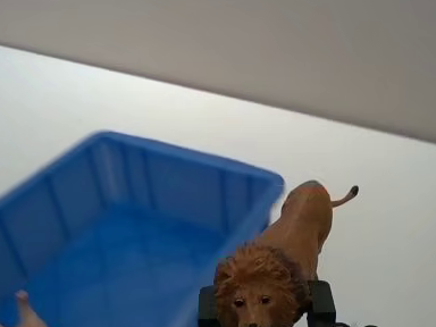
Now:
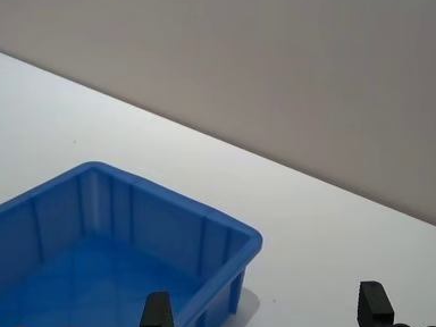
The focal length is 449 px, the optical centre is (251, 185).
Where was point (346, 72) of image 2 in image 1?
[344, 2]
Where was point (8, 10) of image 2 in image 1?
out of view
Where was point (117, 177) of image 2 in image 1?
[128, 143]
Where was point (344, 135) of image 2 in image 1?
[350, 70]
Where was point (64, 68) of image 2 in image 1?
[55, 48]
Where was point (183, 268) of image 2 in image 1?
[208, 225]
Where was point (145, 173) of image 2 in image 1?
[155, 139]
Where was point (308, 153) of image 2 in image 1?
[315, 95]
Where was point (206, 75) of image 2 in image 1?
[199, 31]
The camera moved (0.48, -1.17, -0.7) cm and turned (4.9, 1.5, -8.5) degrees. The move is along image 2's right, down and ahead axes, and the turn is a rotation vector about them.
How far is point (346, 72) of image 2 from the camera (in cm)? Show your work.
In image 1: (344, 2)
Lens distortion: small
With the camera's turn undone = (344, 2) rotated by (-4.9, -1.5, 8.5) degrees = (352, 60)
Shift in y = 60 − 72 = -12 px
Pixels from centre = 60 − 185 = -125 px
Depth = (focal length × move down − pixels from centre × move ahead) / shift = (449 × (-1.17) − (-125) × (-0.7)) / (-12) = (-525.33 − 87.5) / (-12) = -612.83 / (-12) = 51.1 cm
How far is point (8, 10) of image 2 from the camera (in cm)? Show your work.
In image 1: out of view, so can't triangulate
Depth ≈ 75.9 cm
